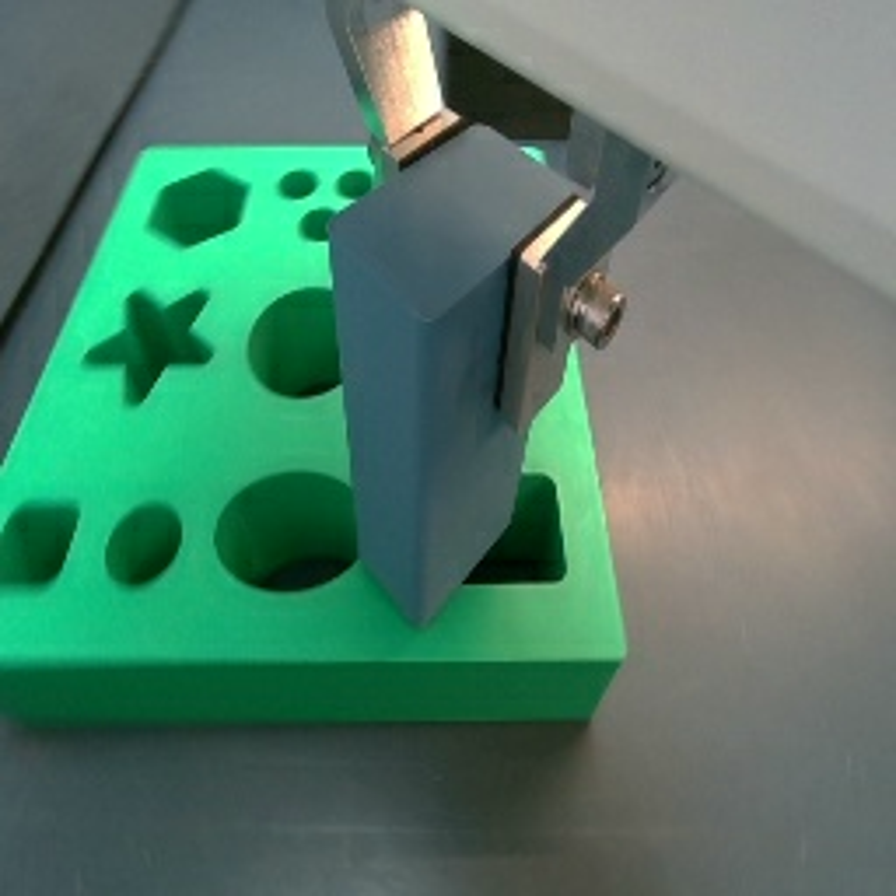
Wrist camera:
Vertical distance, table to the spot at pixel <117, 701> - 0.8 in
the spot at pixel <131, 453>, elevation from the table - 1.9 in
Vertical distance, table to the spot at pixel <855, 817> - 0.0 in
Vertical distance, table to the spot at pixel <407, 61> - 6.5 in
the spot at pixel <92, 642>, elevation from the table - 1.9 in
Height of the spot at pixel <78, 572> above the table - 1.9 in
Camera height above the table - 8.7 in
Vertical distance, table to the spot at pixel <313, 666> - 1.8 in
